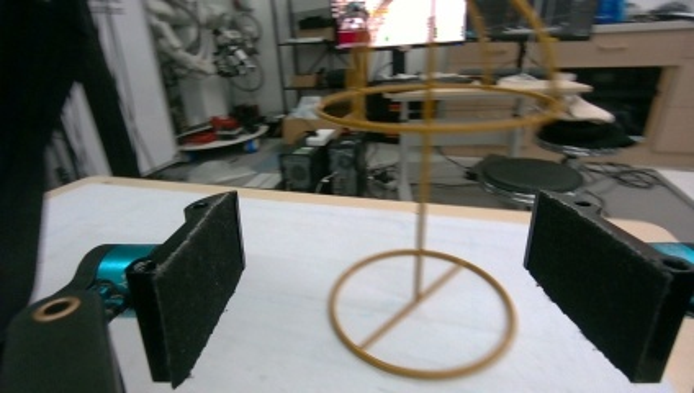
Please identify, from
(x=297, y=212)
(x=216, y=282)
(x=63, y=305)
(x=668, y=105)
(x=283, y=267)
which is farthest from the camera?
(x=668, y=105)

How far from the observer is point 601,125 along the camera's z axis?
54.77 inches

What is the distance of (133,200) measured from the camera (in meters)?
0.565

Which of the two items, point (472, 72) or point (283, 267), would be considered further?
point (472, 72)

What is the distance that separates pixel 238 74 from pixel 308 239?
2.915 meters

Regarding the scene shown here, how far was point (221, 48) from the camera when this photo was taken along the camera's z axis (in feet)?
9.730

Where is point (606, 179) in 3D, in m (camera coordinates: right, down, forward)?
(1.592, -0.101, 2.169)

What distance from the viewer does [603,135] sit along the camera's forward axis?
1386 millimetres

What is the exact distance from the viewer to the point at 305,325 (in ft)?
0.987

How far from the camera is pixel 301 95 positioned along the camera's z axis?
3425 mm

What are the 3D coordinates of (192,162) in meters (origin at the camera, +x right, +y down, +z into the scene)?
(-1.224, -0.259, 2.803)

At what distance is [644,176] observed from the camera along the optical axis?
7.114 feet

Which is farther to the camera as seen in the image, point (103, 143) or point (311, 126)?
point (311, 126)

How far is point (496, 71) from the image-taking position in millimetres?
1742

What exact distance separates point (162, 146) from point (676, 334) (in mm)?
2598

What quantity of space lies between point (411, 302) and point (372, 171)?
2023 mm

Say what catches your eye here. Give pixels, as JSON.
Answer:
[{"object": "golden wire hat stand", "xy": [423, 203]}]

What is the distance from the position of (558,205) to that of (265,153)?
3.010 m
